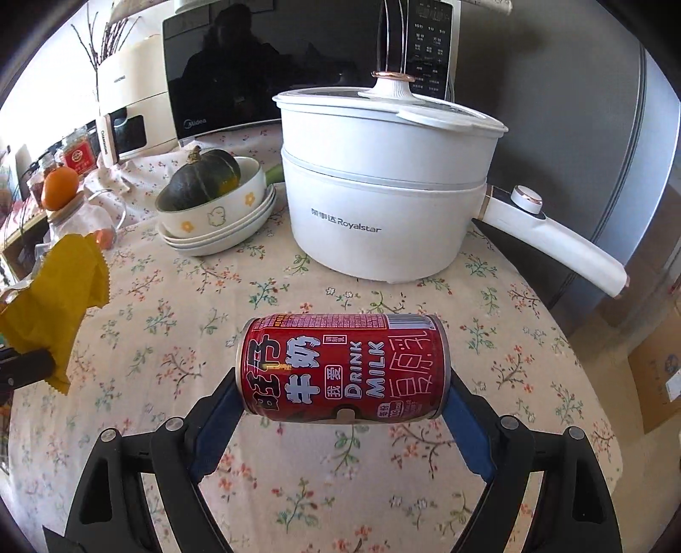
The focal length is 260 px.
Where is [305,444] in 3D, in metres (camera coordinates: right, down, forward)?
(-0.026, 0.104, 0.166)

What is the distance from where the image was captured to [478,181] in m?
0.19

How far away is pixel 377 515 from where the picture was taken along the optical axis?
0.428ft

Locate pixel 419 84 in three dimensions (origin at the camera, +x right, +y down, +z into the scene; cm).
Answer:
(12.1, -33.2, 29.1)

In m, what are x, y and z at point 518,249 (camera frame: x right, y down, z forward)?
(0.342, -0.097, 0.419)

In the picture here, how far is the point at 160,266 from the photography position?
287mm

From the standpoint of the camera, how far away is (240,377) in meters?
0.10

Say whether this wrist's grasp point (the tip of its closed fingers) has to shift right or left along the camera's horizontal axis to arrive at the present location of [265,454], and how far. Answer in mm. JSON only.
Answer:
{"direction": "left", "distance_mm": 56}

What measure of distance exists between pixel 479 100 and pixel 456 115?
1.648 feet

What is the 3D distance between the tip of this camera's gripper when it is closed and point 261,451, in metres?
0.10

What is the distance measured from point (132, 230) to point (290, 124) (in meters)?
0.38

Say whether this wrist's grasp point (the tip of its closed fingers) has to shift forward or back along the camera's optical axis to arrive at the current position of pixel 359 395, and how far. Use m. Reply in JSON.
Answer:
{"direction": "back", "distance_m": 0.037}

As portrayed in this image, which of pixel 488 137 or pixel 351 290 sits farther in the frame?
pixel 351 290

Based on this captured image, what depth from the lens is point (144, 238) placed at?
33.5 cm

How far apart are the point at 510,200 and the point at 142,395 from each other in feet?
1.30

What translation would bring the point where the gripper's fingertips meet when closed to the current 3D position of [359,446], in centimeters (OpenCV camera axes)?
(1.1, 6.9, 3.7)

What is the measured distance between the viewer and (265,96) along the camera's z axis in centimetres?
29.8

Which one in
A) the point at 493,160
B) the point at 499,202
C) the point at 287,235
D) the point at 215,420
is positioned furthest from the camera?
the point at 493,160

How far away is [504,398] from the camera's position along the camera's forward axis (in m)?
0.18

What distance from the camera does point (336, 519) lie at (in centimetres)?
12.9

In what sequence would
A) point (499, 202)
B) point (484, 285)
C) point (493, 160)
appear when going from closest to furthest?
point (499, 202) → point (484, 285) → point (493, 160)

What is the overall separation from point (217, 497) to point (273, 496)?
0.142 feet

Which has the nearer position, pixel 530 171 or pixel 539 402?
pixel 539 402

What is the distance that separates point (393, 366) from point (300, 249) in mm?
236

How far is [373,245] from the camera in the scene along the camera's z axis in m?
0.22

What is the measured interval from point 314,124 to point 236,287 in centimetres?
17.9

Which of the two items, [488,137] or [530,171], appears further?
[530,171]
